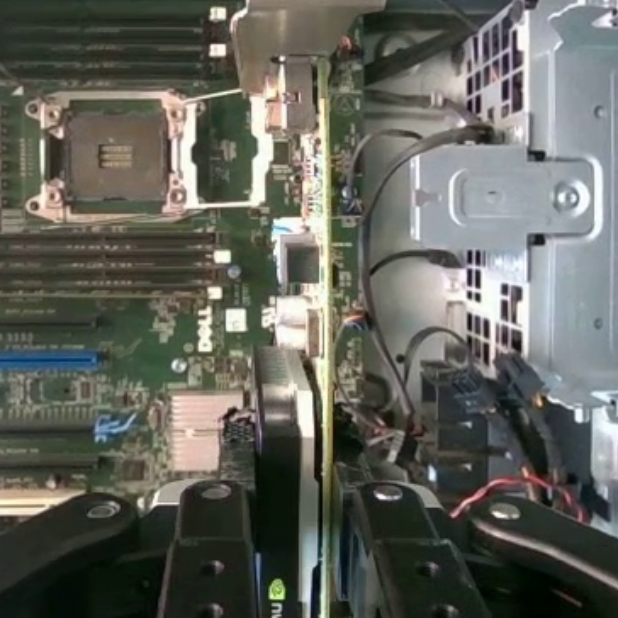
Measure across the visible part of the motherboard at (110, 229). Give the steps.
Real size ≈ 28.9 cm
Endpoints: (88, 0), (138, 500)
Size in the image = √((138 - 88)² + (500 - 0)²) = 502 px
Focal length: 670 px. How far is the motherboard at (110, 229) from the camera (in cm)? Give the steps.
Distance from the camera = focal length × real size / size in the image = 670 × 28.9 / 502 = 38.6 cm
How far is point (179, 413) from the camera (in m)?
0.383
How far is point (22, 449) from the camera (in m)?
0.383
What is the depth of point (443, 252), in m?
0.399
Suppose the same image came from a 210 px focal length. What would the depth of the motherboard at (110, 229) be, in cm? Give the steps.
Distance from the camera = focal length × real size / size in the image = 210 × 28.9 / 502 = 12.1 cm
